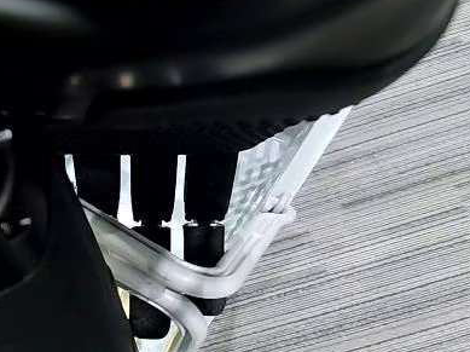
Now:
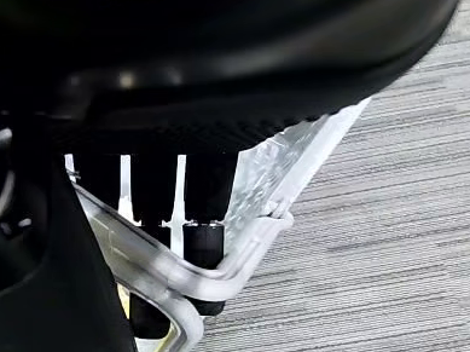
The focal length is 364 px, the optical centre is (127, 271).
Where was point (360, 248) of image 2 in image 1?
[375, 200]
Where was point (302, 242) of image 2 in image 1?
[314, 202]
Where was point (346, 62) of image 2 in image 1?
on the gripper
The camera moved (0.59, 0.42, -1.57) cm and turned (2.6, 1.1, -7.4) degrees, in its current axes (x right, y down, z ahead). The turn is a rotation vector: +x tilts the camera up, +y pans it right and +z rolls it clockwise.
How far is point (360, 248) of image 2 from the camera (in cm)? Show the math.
Match in image 1: (375, 200)
Lens distortion: small
Corrected for the turn = (375, 200) rotated by (-2.6, -1.1, 7.4) degrees = (369, 249)
Shift in x = 369 - 360 = 9 px, too small to triangulate
Depth by eye ~ 63.6 cm
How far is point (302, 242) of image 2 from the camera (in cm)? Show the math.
Match in image 1: (314, 202)
Lens distortion: small
Corrected for the turn = (314, 202) rotated by (-2.6, -1.1, 7.4) degrees = (310, 243)
Shift in x = 310 - 302 = 8 px, too small to triangulate
Depth by eye ~ 64.9 cm
